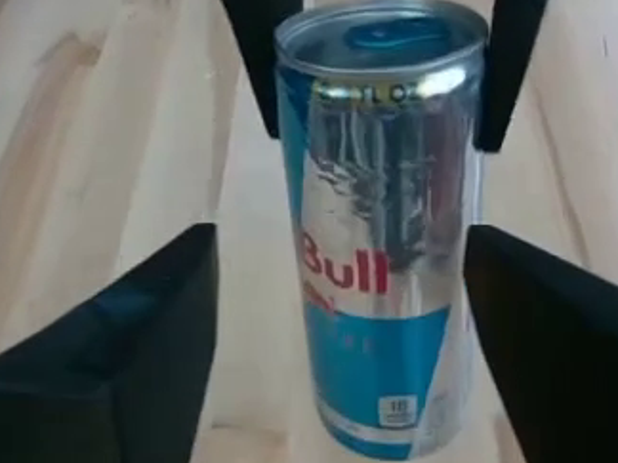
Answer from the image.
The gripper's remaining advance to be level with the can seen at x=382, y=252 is 0.034 meters.
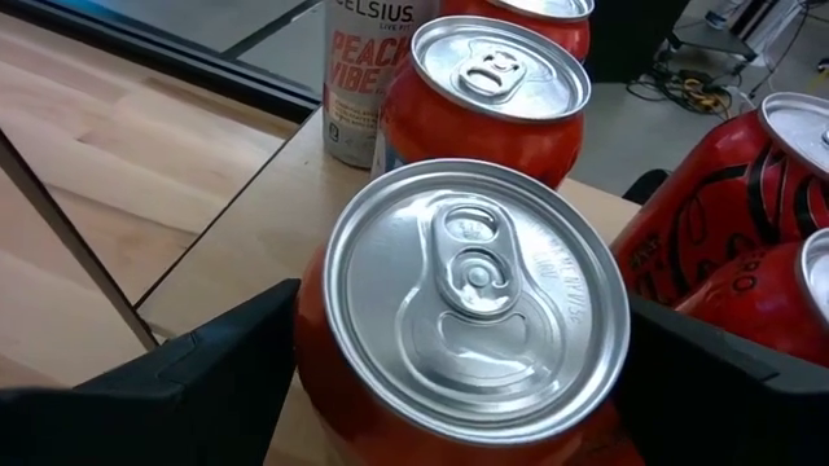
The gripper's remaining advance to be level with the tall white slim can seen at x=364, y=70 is 0.124 meters.
